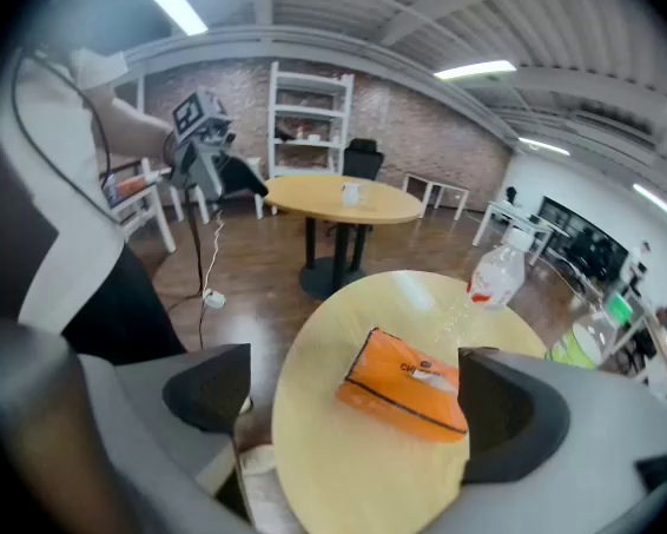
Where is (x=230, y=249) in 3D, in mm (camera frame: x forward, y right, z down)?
(1581, -978, -161)

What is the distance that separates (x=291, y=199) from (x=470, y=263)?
2112 mm

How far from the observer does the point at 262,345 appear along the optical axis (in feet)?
3.085

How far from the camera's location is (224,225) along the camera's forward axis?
190.5 cm

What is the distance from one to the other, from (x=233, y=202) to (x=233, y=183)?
2.644m

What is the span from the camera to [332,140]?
89.21 inches

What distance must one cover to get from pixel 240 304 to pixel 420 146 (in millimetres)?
3803

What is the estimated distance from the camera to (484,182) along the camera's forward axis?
3.665 m

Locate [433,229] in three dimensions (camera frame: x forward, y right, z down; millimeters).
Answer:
(2352, 1460, -555)

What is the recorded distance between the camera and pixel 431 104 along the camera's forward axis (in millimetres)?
2254

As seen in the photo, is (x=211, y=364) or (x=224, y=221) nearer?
(x=211, y=364)

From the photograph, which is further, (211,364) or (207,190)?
(207,190)

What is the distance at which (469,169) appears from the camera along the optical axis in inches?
130.50

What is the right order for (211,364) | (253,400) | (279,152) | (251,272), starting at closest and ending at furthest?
(211,364) → (253,400) → (251,272) → (279,152)

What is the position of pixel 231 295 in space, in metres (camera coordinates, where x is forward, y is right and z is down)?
(1.183, -0.722, 0.201)

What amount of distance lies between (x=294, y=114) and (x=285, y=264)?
84.00 inches

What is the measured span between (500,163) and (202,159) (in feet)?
21.036

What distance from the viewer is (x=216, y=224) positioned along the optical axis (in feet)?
6.319

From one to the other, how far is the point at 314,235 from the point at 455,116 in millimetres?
4016

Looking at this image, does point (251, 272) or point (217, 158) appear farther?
point (251, 272)

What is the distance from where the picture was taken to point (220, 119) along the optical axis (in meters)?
0.217

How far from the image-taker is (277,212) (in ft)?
7.360

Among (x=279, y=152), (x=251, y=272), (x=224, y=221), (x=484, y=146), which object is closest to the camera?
(x=251, y=272)
